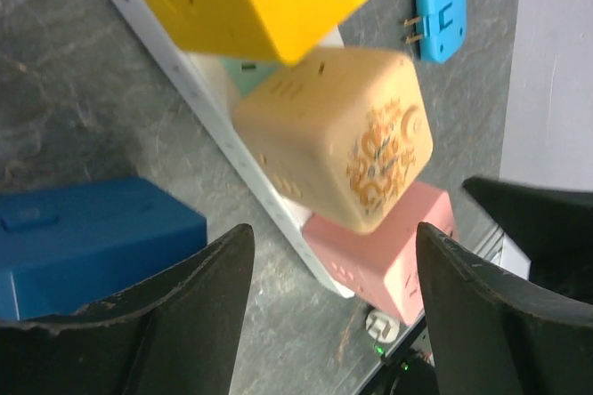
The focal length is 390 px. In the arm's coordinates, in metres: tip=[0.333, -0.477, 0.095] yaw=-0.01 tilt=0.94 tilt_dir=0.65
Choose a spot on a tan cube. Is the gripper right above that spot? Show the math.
Tan cube: at (337, 137)
Where the gripper would land: (218, 181)
Gap right in the image ~ -0.005 m (measured in the arm's xy plane; from this camera angle, the point appears right of the landing spot)
Gap up in the image ~ 0.040 m
Image right, in the arm's axes = (cos(yaw), sin(yaw)) = (cos(-0.01), sin(-0.01)) = (1.000, -0.010)
Image up, in the arm's axes = (-sin(yaw), cos(yaw)) = (0.010, 1.000)
Move = gap right * image right + gap up * image up = -0.005 * (1.000, -0.010) + 0.040 * (0.010, 1.000) = (-0.005, 0.040) m
New position = tip + move = (0.333, -0.477) + (-0.005, 0.040) = (0.328, -0.437) m
Distance to move = sqrt((-0.005)**2 + 0.040**2) = 0.040 m
Lined up (within 0.02 m)? 0.040 >= 0.02, so no
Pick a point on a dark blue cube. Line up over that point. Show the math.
Dark blue cube: at (79, 235)
Where the gripper would land: (218, 181)
Gap right in the image ~ -0.073 m
Gap up in the image ~ 0.015 m (measured in the arm's xy plane; from this camera angle, the point appears below the landing spot)
Image right, in the arm's axes = (cos(yaw), sin(yaw)) = (cos(-0.01), sin(-0.01)) = (1.000, -0.010)
Image up, in the arm's axes = (-sin(yaw), cos(yaw)) = (0.010, 1.000)
Move = gap right * image right + gap up * image up = -0.073 * (1.000, -0.010) + 0.015 * (0.010, 1.000) = (-0.073, 0.016) m
New position = tip + move = (0.333, -0.477) + (-0.073, 0.016) = (0.260, -0.461) m
Distance to move = sqrt((-0.073)**2 + 0.016**2) = 0.075 m
Lined up to begin with (within 0.02 m)? 0.075 >= 0.02, so no
